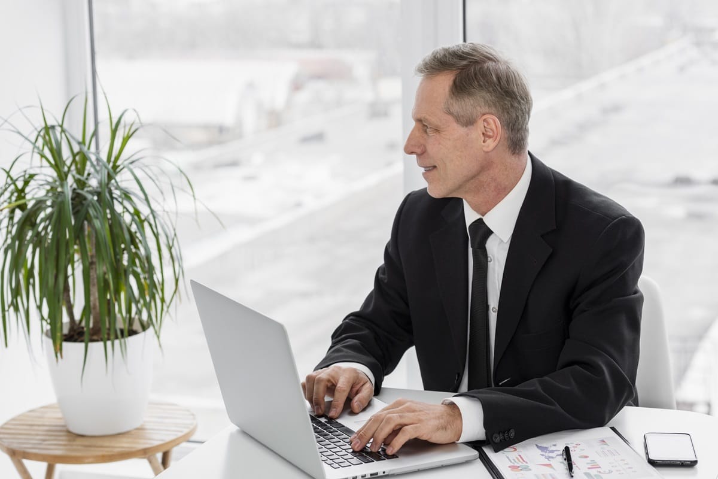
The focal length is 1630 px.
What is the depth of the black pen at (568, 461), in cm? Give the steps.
Edge pixels: (565, 445), (571, 477)
Actual size across the view ≈ 4.8 cm
Size in the image = √((571 - 565)² + (477 - 445)²) = 33 px
Distance = focal length × actual size / size in the image = 1630 × 4.8 / 33 = 237.1 cm
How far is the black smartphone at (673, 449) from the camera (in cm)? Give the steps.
Edge pixels: (644, 449), (695, 450)
Actual size across the view ≈ 7.7 cm
Size in the image = √((695 - 644)² + (450 - 449)²) = 51 px
Distance = focal length × actual size / size in the image = 1630 × 7.7 / 51 = 246.1 cm
